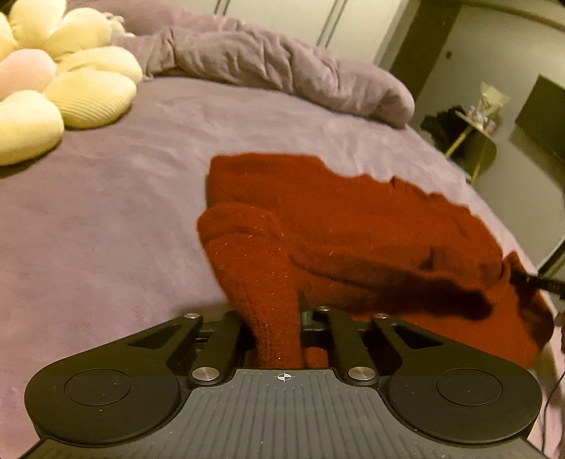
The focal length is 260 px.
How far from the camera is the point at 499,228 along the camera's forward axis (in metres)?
0.539

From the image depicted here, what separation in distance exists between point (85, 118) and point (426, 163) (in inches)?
31.39

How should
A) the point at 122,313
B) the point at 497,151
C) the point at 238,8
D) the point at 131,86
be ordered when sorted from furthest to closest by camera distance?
the point at 497,151 > the point at 238,8 > the point at 131,86 > the point at 122,313

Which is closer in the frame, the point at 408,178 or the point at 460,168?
the point at 408,178

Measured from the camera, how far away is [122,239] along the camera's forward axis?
0.199 metres

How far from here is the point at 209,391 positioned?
0.054 meters

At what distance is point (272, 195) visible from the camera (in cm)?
25.0

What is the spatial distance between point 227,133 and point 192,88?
0.265 metres

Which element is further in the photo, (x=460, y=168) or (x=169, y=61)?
(x=460, y=168)

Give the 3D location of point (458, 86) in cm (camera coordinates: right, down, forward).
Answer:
(180.4, -151.2, 194.3)

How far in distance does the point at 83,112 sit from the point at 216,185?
275 millimetres

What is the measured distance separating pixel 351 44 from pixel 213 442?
222.7 centimetres

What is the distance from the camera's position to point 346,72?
2.355 feet

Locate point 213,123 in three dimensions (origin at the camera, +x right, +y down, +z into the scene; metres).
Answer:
(-0.122, -0.194, 0.425)

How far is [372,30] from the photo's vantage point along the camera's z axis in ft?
4.934

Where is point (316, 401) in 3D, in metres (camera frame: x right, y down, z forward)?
(0.008, 0.039, 0.052)

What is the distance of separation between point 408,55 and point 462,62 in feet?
3.440

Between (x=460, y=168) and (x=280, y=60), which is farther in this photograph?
(x=460, y=168)

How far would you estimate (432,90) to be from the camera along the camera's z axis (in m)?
2.333

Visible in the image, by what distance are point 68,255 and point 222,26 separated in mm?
905

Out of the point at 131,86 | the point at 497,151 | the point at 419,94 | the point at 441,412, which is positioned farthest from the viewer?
the point at 419,94

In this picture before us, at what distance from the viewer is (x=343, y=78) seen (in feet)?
2.348

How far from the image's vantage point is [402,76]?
112.03 inches
